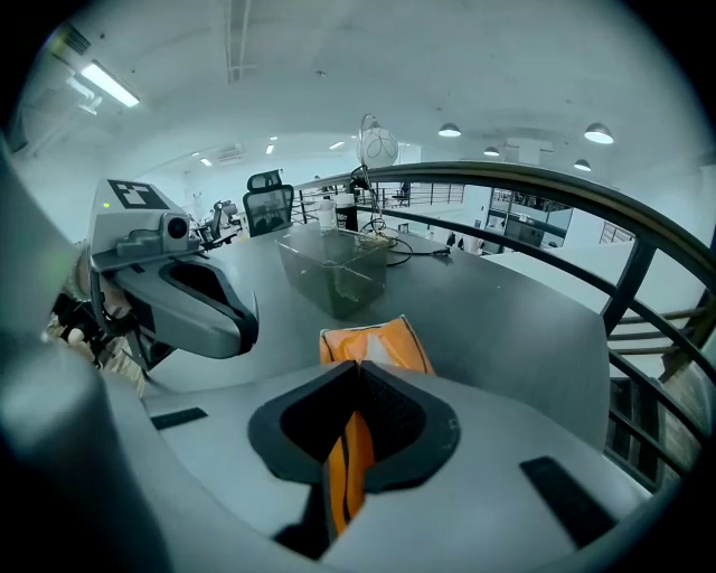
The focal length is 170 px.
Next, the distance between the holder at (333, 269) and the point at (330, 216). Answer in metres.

0.542m

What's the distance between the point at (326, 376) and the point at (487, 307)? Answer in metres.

0.299m

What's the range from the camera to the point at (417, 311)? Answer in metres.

0.265m

